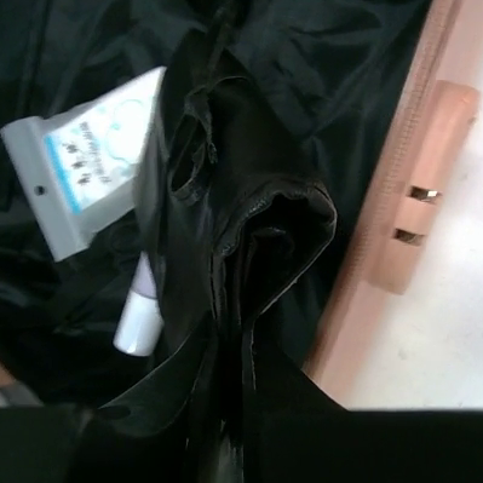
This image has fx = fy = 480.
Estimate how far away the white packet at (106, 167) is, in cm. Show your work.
Physical span: about 8.3 cm
Edges: (83, 104), (124, 213)
Span in the image = sqrt((124 - 83)^2 + (213 - 104)^2) = 116 px
Distance from the camera = focal length * physical span / span in the image = 480 * 8.3 / 116 = 34.3 cm
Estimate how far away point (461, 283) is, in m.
0.247
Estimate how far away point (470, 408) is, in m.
0.244
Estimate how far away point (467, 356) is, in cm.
24.6
